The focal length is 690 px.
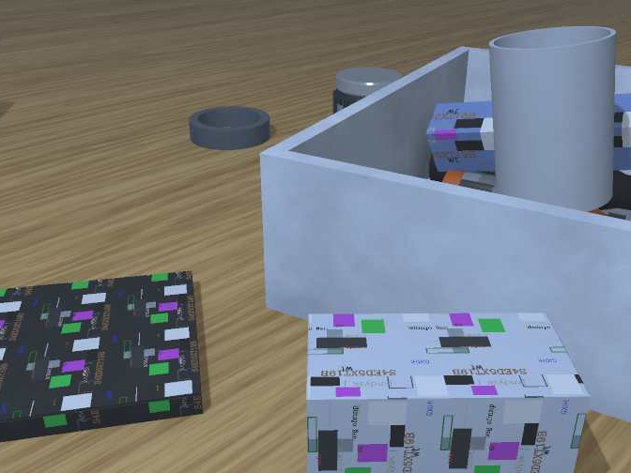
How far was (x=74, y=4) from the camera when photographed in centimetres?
174.5

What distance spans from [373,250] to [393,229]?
0.074 ft

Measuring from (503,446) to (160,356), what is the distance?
0.722ft

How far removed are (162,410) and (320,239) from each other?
0.478 feet

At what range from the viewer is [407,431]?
31.3 cm

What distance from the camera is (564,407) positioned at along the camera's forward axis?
307 mm

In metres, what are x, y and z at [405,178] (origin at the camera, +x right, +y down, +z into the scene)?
(0.055, -0.035, 0.418)

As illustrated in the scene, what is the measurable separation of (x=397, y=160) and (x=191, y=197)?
0.681 feet

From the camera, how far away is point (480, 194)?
1.302 feet

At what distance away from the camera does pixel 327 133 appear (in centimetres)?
50.5

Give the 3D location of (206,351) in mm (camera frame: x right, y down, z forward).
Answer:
(-73, 76, 465)

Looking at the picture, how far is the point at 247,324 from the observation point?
1.616 ft

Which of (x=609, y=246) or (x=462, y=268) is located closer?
(x=609, y=246)

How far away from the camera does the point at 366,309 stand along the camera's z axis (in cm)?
46.5

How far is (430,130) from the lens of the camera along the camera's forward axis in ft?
1.905

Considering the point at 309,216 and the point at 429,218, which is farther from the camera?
the point at 309,216

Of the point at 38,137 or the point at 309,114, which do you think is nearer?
the point at 38,137
